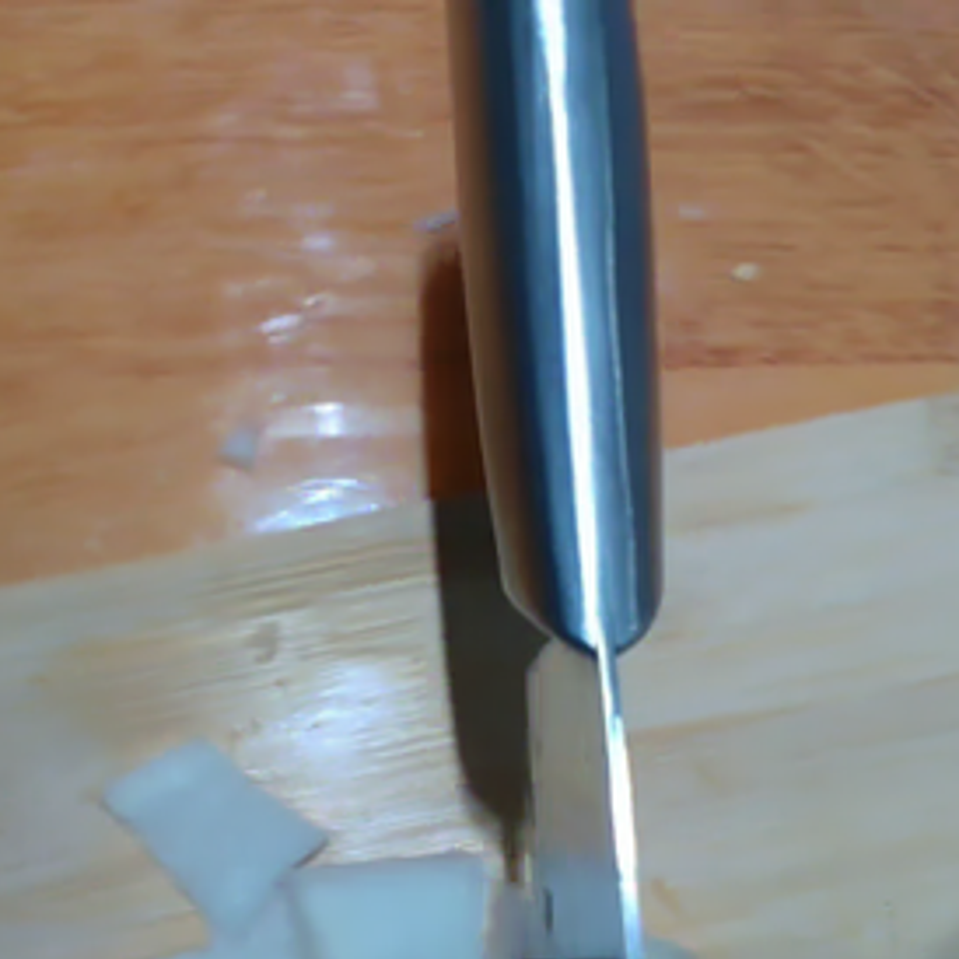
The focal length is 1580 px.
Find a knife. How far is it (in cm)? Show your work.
Location: (554, 197)
Opposite edges: (498, 538), (655, 530)
Apparent size = sqrt((655 - 498)**2 + (538 - 530)**2) = 157 px
True size ~ 1.8 cm
Depth = focal length * true size / apparent size = 1580 * 1.8 / 157 = 18.1 cm
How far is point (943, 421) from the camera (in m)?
0.310
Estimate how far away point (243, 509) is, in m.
0.329
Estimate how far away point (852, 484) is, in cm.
31.0
